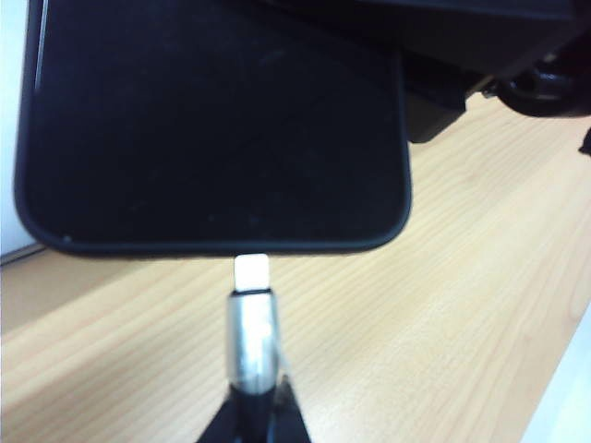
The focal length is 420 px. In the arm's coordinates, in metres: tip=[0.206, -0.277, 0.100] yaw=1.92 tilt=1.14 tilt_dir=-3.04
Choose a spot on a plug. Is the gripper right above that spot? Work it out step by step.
Plug: pixel (252, 314)
Where the gripper would land: (178, 426)
Error right in the picture ≈ -0.011 m (measured parallel to the ground, though from here the point appears right of the landing spot)
Error up in the picture ≈ 0.009 m
Picture right, in the arm's axes = (cos(yaw), sin(yaw)) = (cos(1.92), sin(1.92)) = (-0.342, 0.940)
Picture up, in the arm's axes = (-sin(yaw), cos(yaw)) = (-0.940, -0.342)
Move = error right × picture right + error up × picture up = -0.011 × (-0.342, 0.940) + 0.009 × (-0.940, -0.342) = (-0.005, -0.013) m
New position = tip + move = (0.206, -0.277) + (-0.005, -0.013) = (0.201, -0.290) m
Distance to move = √((-0.005)² + (-0.013)²) = 0.014 m
Lined up (within 0.02 m)? 0.014 < 0.02, so yes
